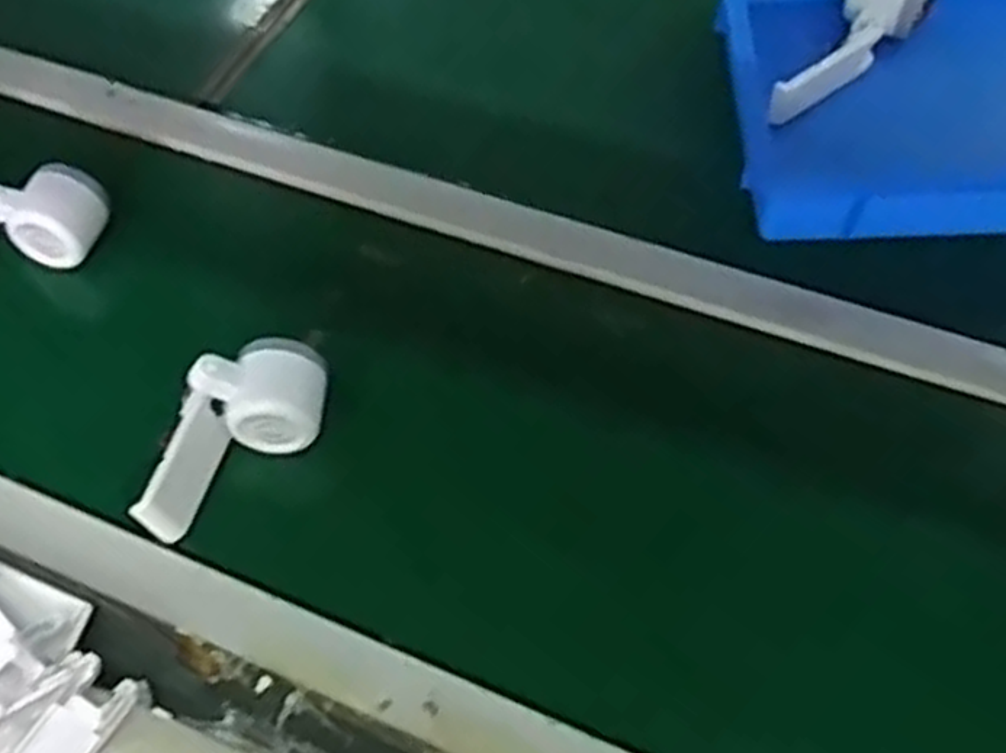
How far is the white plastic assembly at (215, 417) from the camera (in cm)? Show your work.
Endpoints: (129, 510), (326, 366)
Actual size ≈ 15.4 cm
Size in the image = √((326 - 129)² + (510 - 366)²) = 244 px
Focal length ≈ 1050 px
Distance from the camera = focal length · actual size / size in the image = 1050 · 15.4 / 244 = 66.3 cm
